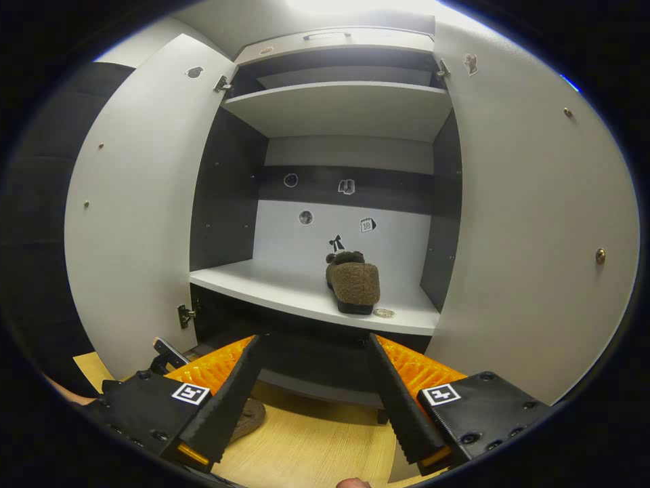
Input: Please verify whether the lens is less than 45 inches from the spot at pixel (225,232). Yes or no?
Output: Yes.
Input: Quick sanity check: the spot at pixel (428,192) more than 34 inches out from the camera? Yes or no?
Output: No.
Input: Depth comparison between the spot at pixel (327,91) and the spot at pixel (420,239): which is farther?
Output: The spot at pixel (420,239).
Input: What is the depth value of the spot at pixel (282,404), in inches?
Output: 14.1 inches.
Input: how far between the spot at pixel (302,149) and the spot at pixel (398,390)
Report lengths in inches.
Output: 25.8 inches.
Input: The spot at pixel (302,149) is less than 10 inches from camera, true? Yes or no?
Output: No.
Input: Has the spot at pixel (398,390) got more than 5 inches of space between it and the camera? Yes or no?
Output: No.
